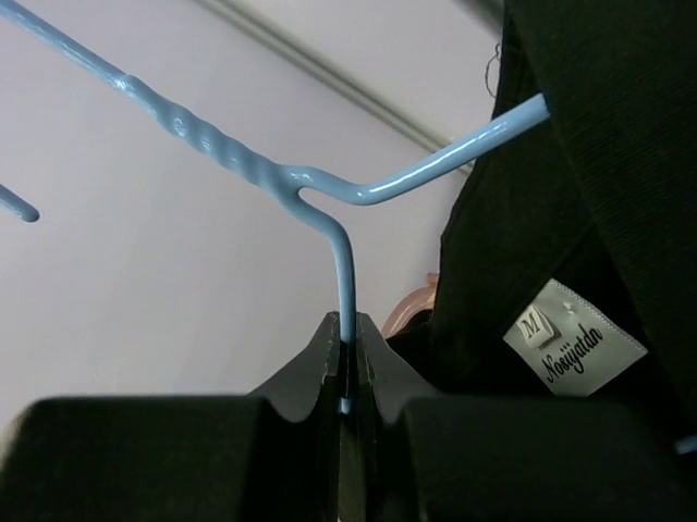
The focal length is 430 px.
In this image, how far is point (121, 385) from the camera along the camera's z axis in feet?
2.196

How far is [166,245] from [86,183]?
5.62 inches

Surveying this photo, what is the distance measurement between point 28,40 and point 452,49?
59.3cm

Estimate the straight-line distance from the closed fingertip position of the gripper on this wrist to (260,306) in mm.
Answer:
630

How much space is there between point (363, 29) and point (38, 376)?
705 mm

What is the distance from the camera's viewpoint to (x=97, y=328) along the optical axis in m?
0.651

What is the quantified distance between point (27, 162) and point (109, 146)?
0.108m

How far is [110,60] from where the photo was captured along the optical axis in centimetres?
63.4

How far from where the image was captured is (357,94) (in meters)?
0.785

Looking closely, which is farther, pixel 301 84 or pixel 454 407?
pixel 301 84

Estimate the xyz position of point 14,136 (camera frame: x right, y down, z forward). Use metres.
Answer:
(-0.474, -0.182, 0.591)

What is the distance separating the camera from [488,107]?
2.263ft

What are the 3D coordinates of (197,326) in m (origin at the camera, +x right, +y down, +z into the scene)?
(-0.260, 0.103, 0.713)

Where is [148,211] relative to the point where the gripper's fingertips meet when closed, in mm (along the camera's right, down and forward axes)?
(-320, -105, 519)

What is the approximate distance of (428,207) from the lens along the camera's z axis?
894 millimetres

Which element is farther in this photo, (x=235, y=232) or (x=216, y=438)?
(x=235, y=232)

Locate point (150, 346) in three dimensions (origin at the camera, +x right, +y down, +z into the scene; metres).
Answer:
(-0.326, 0.130, 0.685)

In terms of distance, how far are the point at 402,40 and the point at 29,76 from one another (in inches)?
20.90

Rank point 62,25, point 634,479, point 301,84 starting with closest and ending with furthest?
point 634,479
point 62,25
point 301,84

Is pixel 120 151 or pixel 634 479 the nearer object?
pixel 634 479

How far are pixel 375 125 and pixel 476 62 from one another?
0.854 feet

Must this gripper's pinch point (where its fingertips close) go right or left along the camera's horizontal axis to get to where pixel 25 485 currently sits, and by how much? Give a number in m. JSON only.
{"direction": "left", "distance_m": 0.022}

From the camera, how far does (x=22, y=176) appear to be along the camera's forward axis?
598mm

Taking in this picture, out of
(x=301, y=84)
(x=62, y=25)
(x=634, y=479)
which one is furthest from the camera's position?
(x=301, y=84)

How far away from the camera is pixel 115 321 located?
66.1 cm

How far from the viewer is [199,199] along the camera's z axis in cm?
70.0

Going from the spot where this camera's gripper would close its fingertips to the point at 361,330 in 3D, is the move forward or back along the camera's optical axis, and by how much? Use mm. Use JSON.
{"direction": "back", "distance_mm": 26}
